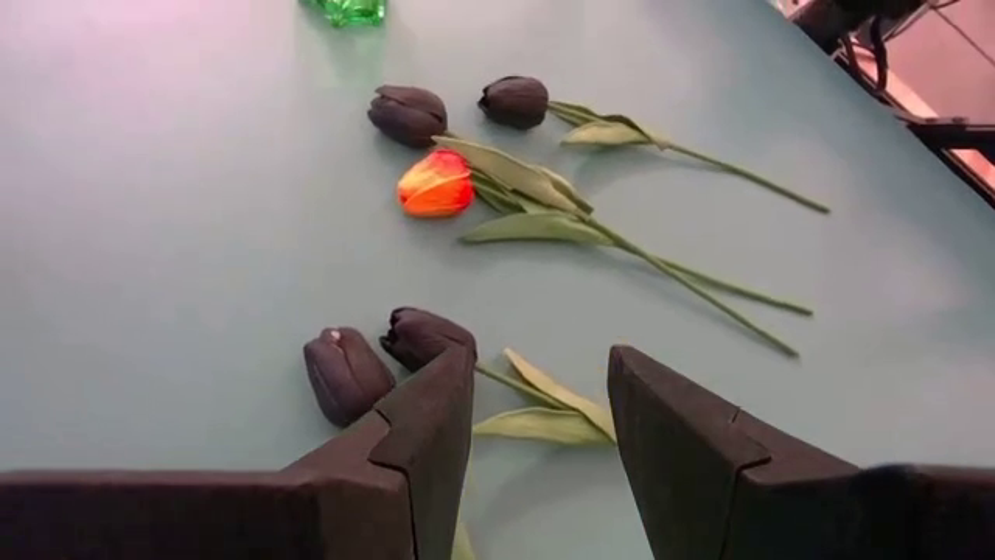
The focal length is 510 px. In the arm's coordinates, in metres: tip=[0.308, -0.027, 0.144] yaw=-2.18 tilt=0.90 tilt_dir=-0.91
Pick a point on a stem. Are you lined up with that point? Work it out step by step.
Stem: at (613, 235)
Going straight down, the gripper lands at: (408, 470)
Gap right in the image ≈ 0.119 m
Gap up in the image ≈ 0.151 m
Image right, in the arm's axes = (cos(yaw), sin(yaw)) = (cos(-2.18), sin(-2.18)) = (-0.572, -0.820)
Image up, in the arm's axes = (-sin(yaw), cos(yaw)) = (0.820, -0.572)
Move = gap right × image right + gap up × image up = 0.119 × (-0.572, -0.820) + 0.151 × (0.820, -0.572) = (0.056, -0.184) m
New position = tip + move = (0.308, -0.027) + (0.056, -0.184) = (0.364, -0.211) m
Length of the move = √(0.056² + (-0.184)²) = 0.192 m
Lined up (within 0.02 m)? 0.192 ≥ 0.02, so no
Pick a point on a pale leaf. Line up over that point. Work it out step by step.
Pale leaf: at (562, 427)
Going straight down, the gripper lands at: (408, 470)
Gap right in the image ≈ 0.073 m
Gap up in the image ≈ 0.023 m
Image right, in the arm's axes = (cos(yaw), sin(yaw)) = (cos(-2.18), sin(-2.18)) = (-0.572, -0.820)
Image up, in the arm's axes = (-sin(yaw), cos(yaw)) = (0.820, -0.572)
Move = gap right × image right + gap up × image up = 0.073 × (-0.572, -0.820) + 0.023 × (0.820, -0.572) = (-0.023, -0.073) m
New position = tip + move = (0.308, -0.027) + (-0.023, -0.073) = (0.285, -0.100) m
Length of the move = √((-0.023)² + (-0.073)²) = 0.077 m
Already lined up (within 0.02 m)? 0.077 ≥ 0.02, so no
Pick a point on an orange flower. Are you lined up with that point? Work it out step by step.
Orange flower: at (432, 185)
Going straight down, the gripper lands at: (408, 470)
Gap right in the image ≈ -0.005 m (as if seen from straight overhead; perspective puts the point's pixel right of the landing spot)
Gap up in the image ≈ 0.149 m
Image right, in the arm's axes = (cos(yaw), sin(yaw)) = (cos(-2.18), sin(-2.18)) = (-0.572, -0.820)
Image up, in the arm's axes = (-sin(yaw), cos(yaw)) = (0.820, -0.572)
Move = gap right × image right + gap up × image up = -0.005 × (-0.572, -0.820) + 0.149 × (0.820, -0.572) = (0.125, -0.081) m
New position = tip + move = (0.308, -0.027) + (0.125, -0.081) = (0.433, -0.108) m
Length of the move = √(0.125² + (-0.081)²) = 0.149 m
Lined up (within 0.02 m)? 0.149 ≥ 0.02, so no
